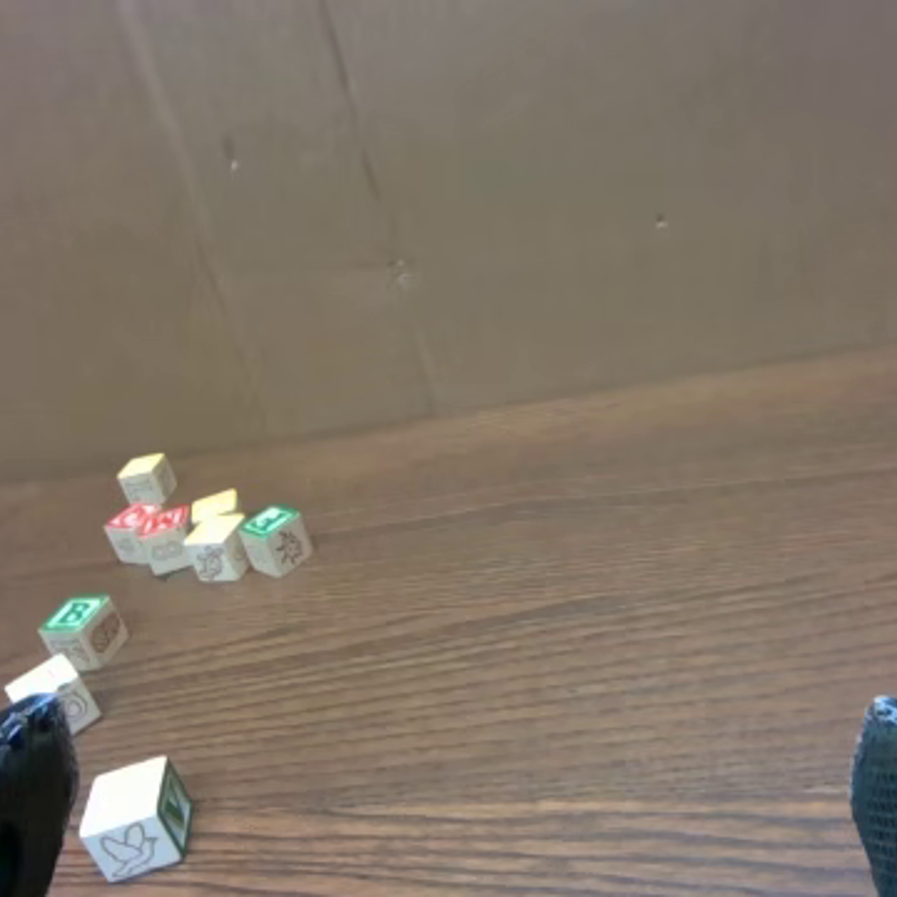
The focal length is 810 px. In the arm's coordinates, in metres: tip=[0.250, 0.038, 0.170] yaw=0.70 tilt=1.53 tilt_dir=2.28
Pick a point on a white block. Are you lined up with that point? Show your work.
White block: at (143, 808)
Spot straight below the gripper: below the picture
Offset right in the picture ≈ -0.162 m
Offset up in the picture ≈ 0.143 m
Picture right, in the arm's axes = (cos(yaw), sin(yaw)) = (cos(0.70), sin(0.70)) = (0.765, 0.644)
Picture up, in the arm's axes = (-sin(yaw), cos(yaw)) = (-0.644, 0.765)
Move = offset right × picture right + offset up × picture up = -0.162 × (0.765, 0.644) + 0.143 × (-0.644, 0.765) = (-0.216, 0.005) m
Target = tip + move = (0.250, 0.038) + (-0.216, 0.005) = (0.034, 0.043) m
Distance to move = √((-0.216)² + 0.005²) = 0.216 m
Lined up (within 0.02 m)? 0.216 ≥ 0.02, so no
